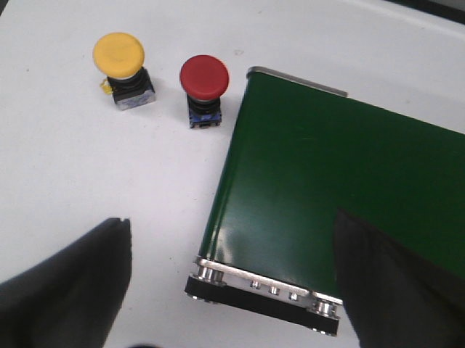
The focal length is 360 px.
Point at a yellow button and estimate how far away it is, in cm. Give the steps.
Location: (118, 52)
Edges: (93, 55), (144, 55)
Span in pixels = 144 − 93 = 51 px
Real span ≈ 3.8 cm
Depth = focal length × real span ÷ span in pixels = 360 × 3.8 ÷ 51 = 26.8 cm
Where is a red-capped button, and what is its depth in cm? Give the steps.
Location: (204, 76)
Edges: (180, 77), (228, 77)
Span in pixels = 228 − 180 = 48 px
Real span ≈ 3.7 cm
Depth = focal length × real span ÷ span in pixels = 360 × 3.7 ÷ 48 = 27.8 cm
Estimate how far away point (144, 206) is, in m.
0.32
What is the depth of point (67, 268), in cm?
8.0
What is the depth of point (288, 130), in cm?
27.7
